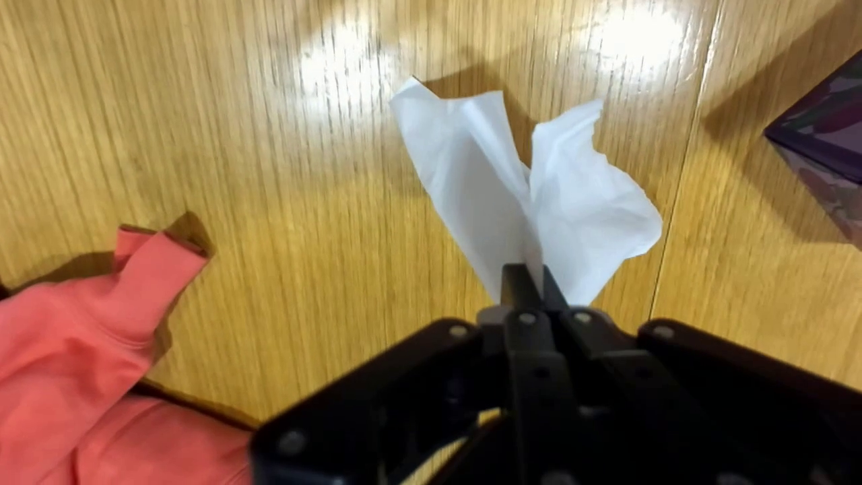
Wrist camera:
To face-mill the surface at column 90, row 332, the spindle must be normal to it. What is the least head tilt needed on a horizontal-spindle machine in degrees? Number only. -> 79
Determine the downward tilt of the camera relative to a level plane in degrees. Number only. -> 65
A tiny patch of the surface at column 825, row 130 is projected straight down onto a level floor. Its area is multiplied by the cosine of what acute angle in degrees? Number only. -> 89
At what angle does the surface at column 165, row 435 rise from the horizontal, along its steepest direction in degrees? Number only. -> 74
